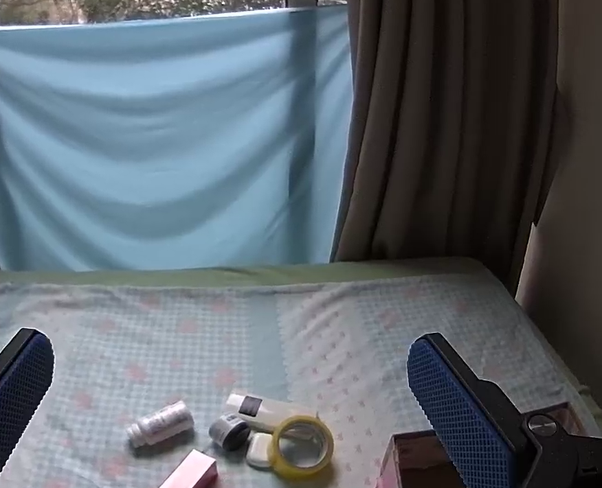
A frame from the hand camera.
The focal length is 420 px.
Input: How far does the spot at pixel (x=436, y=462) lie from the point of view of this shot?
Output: 57.0cm from the camera.
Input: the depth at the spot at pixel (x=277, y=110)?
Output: 110.1cm, roughly.
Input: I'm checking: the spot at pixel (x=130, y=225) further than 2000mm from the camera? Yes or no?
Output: No.
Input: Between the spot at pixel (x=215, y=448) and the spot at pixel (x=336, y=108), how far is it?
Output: Roughly 89.3cm in a straight line.
